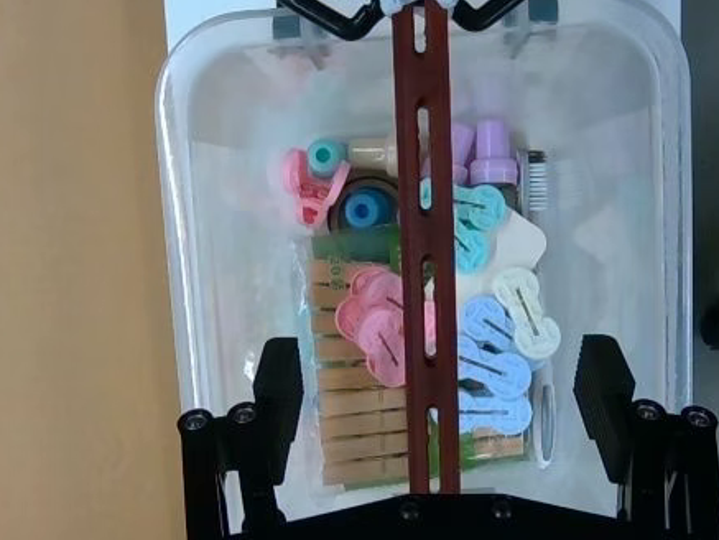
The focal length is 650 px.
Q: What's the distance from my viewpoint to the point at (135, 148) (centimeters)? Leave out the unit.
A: 43.9
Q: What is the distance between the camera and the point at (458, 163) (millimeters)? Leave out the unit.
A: 364
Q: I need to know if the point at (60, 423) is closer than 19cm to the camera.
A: no
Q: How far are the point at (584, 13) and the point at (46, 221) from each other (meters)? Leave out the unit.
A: 0.369
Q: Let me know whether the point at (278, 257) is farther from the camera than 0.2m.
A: yes
